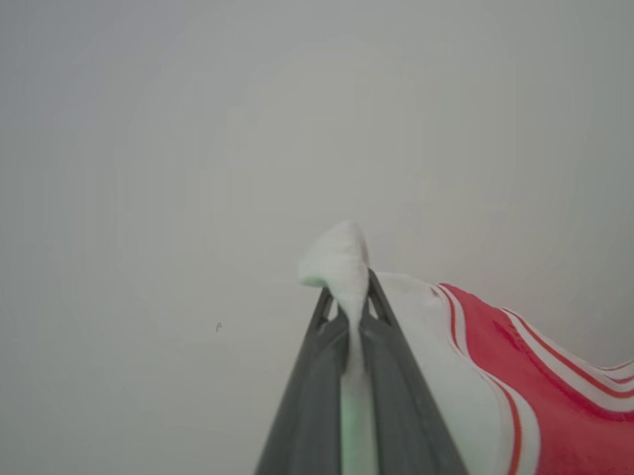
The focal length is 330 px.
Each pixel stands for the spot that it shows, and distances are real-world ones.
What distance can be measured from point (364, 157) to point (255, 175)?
9.4 centimetres

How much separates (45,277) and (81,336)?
58 mm

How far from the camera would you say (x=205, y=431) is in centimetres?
30.3

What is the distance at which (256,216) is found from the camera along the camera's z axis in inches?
11.03

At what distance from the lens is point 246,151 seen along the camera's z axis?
0.921 feet

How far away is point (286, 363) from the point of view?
294 mm

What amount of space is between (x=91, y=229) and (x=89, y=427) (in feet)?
0.574

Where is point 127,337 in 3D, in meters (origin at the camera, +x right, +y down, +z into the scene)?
(-0.159, 0.084, 0.290)

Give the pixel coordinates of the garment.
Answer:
(592,423)

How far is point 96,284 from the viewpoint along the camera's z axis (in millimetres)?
286

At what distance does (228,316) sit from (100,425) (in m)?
0.151

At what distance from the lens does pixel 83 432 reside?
301 millimetres

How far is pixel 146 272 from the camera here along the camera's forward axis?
0.935ft

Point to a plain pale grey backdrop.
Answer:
(129, 132)

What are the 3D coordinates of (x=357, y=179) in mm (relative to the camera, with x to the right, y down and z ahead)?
(35, -51, 278)

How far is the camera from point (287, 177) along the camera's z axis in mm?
278
